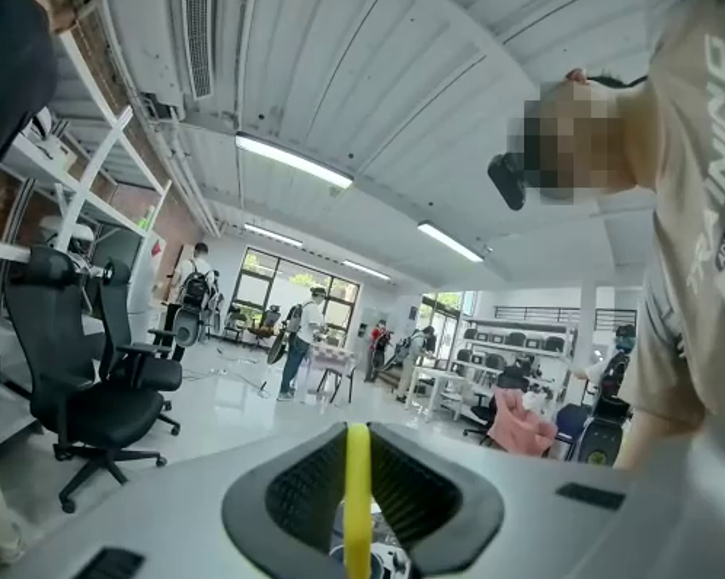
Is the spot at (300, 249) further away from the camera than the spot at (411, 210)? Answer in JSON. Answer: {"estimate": true}
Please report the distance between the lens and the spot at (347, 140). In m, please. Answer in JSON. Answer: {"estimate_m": 2.1}
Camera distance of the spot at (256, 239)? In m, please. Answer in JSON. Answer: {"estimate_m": 4.9}
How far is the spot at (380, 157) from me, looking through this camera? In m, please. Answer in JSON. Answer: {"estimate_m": 2.2}
